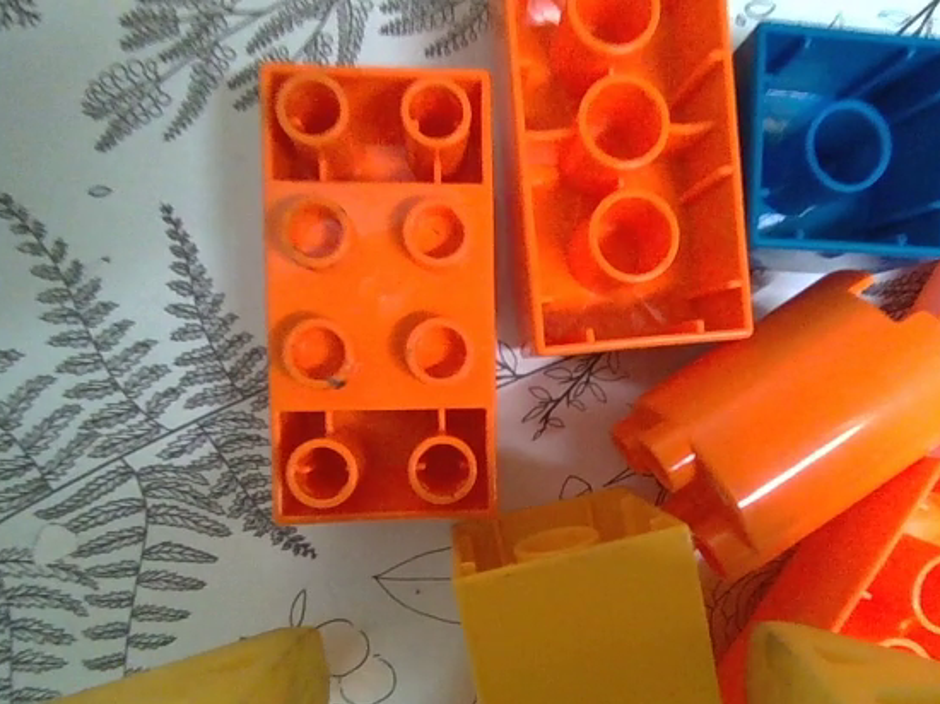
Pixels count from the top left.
If you stood behind the lens, would the studded red-orange brick at (378,291) be on your right compared to the upturned blue brick at (851,144)? Return JSON. Answer: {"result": "no"}
Suppose each object is pasted where the other one was. Is the yellow brick at (587,657) now to the left or right of the upturned blue brick at (851,144)? Return JSON. Answer: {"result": "right"}
From the camera's view, which side of the yellow brick at (587,657) faces away from the studded red-orange brick at (378,291), right or left, so a sideways reach there won't hit the studded red-orange brick at (378,291)? Return JSON. Answer: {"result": "right"}
